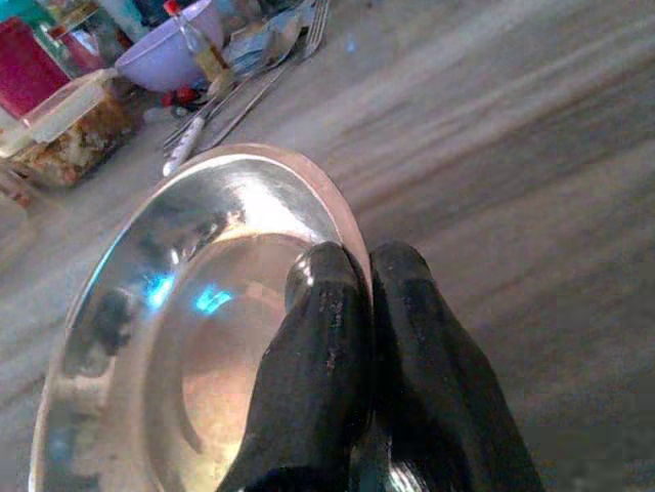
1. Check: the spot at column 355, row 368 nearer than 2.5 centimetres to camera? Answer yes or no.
no
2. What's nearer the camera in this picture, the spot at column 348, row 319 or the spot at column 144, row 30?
the spot at column 348, row 319
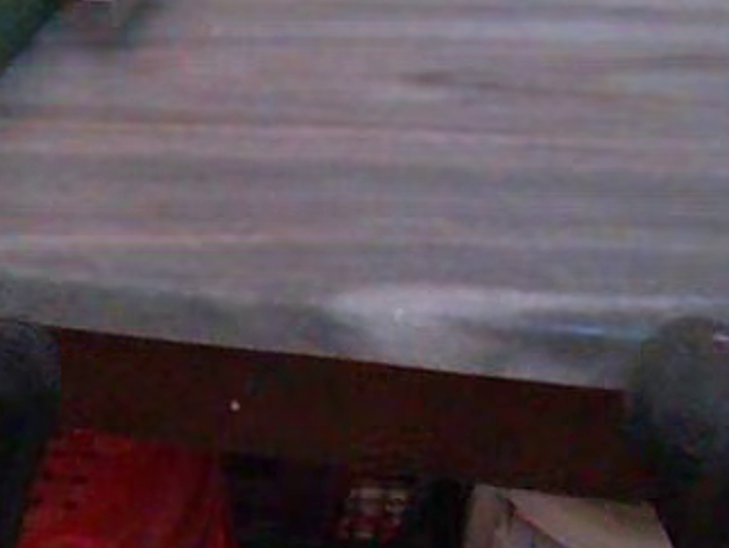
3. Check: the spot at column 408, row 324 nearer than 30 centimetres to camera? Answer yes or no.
yes
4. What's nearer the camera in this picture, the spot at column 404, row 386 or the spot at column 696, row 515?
the spot at column 696, row 515
